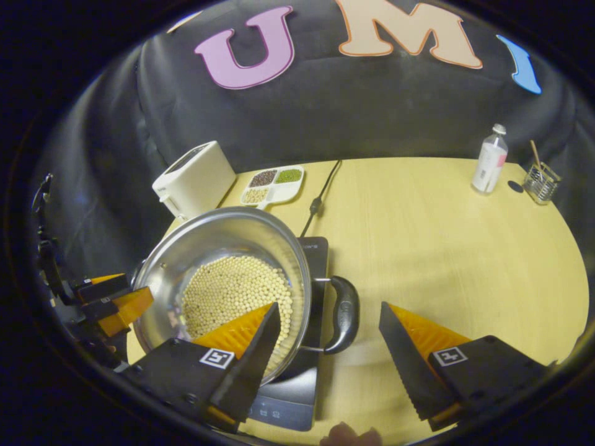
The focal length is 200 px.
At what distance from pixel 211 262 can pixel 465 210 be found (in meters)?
0.495

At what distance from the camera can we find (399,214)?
35.1cm

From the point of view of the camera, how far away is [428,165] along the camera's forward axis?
44.5cm

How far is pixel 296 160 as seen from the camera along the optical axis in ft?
1.907

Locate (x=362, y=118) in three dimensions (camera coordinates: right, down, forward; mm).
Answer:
(157, -317, 434)

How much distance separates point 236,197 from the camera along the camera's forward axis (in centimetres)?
55.0

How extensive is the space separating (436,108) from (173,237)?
0.664m

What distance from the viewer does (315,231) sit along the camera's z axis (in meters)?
0.377

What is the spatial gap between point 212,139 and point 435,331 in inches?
27.85

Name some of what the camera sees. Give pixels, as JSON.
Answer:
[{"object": "induction cooktop", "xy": [299, 396]}]

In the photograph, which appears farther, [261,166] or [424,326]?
[261,166]

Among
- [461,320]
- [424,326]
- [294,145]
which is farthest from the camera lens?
[294,145]

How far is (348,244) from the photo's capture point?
1.095 feet

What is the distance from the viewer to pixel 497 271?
196 millimetres

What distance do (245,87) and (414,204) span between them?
54.5 centimetres

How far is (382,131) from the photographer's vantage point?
45.1 centimetres

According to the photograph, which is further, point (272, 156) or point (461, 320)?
point (272, 156)

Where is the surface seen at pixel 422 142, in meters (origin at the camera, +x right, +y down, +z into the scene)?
(0.344, -0.271, 0.442)
